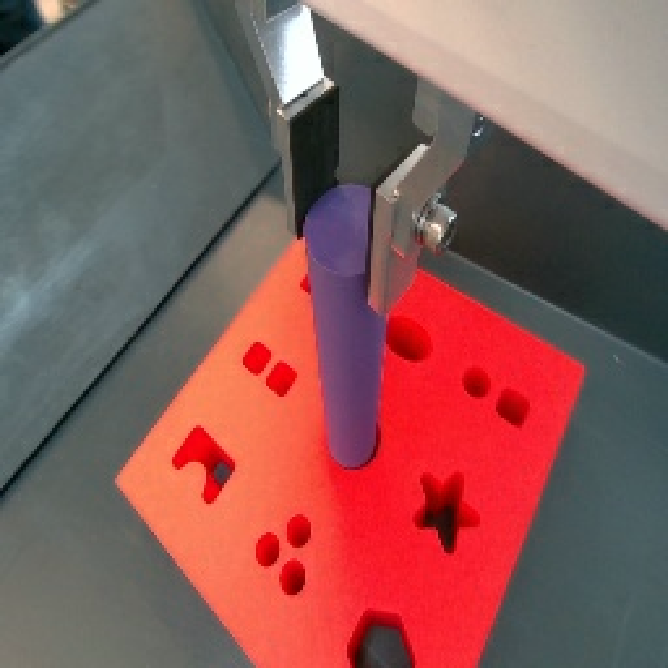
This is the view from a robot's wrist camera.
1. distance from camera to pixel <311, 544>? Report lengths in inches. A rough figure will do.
About 9 in
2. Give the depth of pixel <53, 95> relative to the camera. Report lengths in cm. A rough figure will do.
About 38 cm
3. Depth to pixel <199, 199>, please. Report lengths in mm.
About 428 mm
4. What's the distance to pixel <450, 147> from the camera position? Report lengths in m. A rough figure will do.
About 0.10 m
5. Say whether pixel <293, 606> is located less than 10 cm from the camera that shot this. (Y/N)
N
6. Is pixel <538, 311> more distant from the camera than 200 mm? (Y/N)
Y
